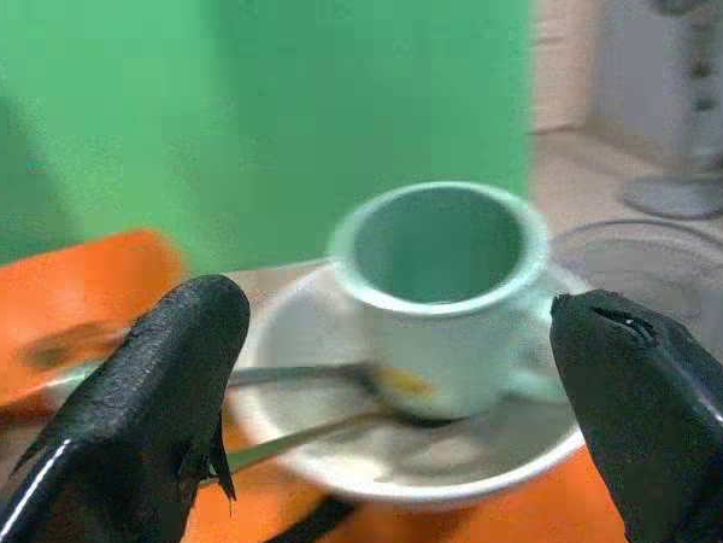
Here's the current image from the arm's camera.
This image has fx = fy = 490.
Question: Compare the depth of the white bowl at [451, 457] and the spot at [406, 60]; which is closer to the camera?
Answer: The white bowl at [451, 457].

Question: Tell me how much more distant the spot at [478, 65] is than the spot at [143, 356]. In cm, please.
Answer: Approx. 28.8 cm.

Question: I want to know how far the spot at [160, 349] is from the camera. In cm, please.
Answer: Approx. 6.9 cm.

Question: how about the spot at [599, 414], is it farther than 4 cm from the camera
Answer: Yes.

Question: From the camera, how far is the spot at [240, 48] in cm?
Answer: Approx. 33.4 cm.

Question: For the log: distance between the white bowl at [451, 457] and the spot at [406, 60] in cm?
Answer: Approx. 26.8 cm.

